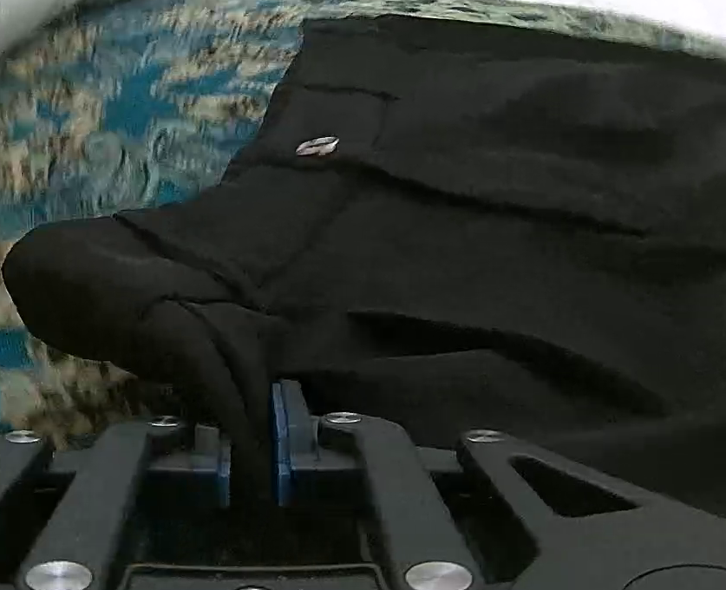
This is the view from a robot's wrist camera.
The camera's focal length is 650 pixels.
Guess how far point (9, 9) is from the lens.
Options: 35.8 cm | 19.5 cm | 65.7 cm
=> 35.8 cm
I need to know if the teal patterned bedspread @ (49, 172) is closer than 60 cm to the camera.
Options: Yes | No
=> Yes
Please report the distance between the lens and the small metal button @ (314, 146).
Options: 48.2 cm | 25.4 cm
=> 25.4 cm
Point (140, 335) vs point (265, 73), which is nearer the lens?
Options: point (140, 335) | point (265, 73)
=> point (140, 335)
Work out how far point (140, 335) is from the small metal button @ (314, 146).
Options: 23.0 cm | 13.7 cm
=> 13.7 cm
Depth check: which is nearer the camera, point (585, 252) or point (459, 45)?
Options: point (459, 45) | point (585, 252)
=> point (585, 252)
